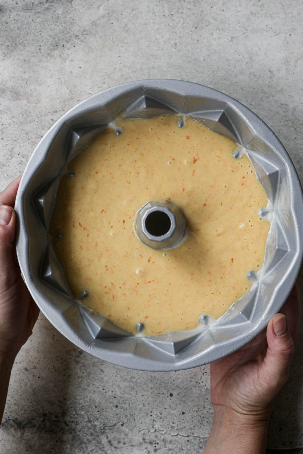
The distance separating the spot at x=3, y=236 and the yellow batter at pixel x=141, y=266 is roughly 130 mm.
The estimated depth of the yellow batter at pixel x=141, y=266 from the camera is 592 mm.
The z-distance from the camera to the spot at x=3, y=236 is 561 mm.
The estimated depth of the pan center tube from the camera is 600 mm.
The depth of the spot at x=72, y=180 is 595 mm.
